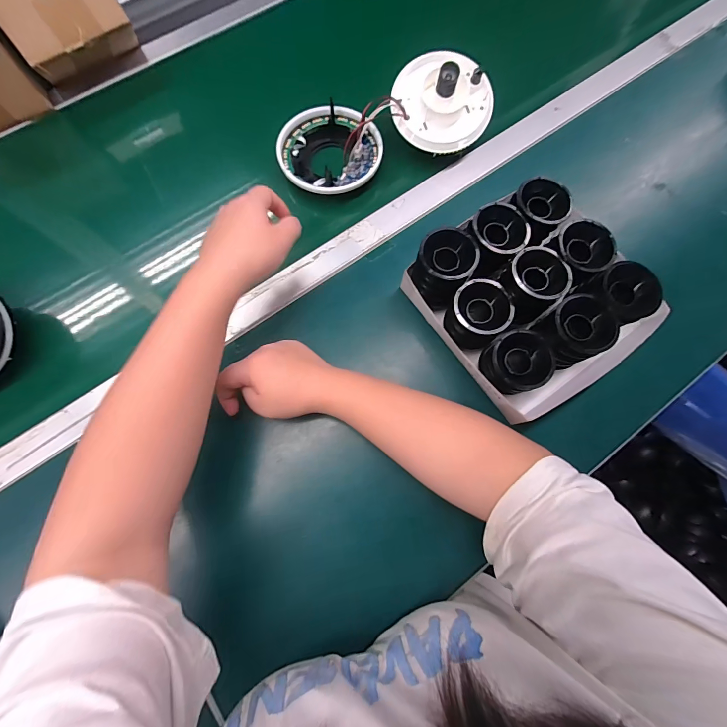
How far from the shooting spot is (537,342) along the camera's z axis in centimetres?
32.4

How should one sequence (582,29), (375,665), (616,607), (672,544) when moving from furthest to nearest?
(582,29) → (672,544) → (375,665) → (616,607)

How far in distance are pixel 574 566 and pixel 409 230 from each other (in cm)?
37.8

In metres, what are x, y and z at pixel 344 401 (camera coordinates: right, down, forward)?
(-0.018, 0.037, 0.319)

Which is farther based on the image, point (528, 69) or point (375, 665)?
point (528, 69)

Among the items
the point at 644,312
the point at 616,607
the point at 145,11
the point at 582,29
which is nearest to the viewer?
the point at 616,607

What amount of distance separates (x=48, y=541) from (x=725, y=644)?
391 millimetres

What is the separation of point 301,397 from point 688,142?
66.0 cm

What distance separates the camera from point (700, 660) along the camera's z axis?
6.59 inches

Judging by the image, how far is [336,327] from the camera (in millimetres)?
417

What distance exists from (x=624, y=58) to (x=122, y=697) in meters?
0.86

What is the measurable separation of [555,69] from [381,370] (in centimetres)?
179.4

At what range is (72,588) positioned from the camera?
193 millimetres

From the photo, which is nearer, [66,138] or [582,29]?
[66,138]

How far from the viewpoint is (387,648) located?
0.25 metres

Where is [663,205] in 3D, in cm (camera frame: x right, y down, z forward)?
(40.2, -21.2, 44.6)

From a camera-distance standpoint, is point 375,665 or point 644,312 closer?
point 375,665

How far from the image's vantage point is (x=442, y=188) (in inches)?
17.33

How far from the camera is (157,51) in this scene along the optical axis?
511mm

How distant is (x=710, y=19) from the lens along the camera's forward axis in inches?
20.22

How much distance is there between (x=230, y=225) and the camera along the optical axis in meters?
0.28

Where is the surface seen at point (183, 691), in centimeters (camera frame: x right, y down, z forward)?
(-11.8, 21.6, 21.9)

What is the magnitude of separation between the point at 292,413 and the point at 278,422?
0.06 m
